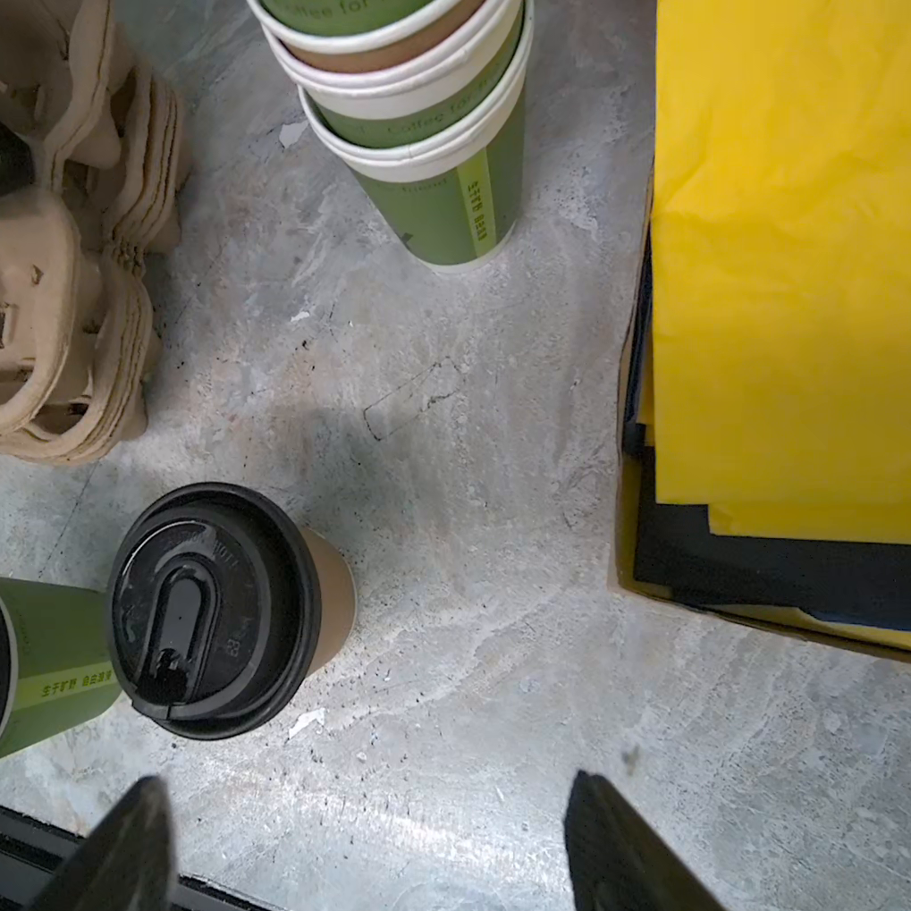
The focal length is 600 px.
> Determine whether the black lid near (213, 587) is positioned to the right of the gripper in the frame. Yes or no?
no
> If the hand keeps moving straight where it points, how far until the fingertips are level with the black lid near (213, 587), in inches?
4.4 inches
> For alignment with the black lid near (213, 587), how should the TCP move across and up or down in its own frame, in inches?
left 2.0 inches, then down 1.8 inches
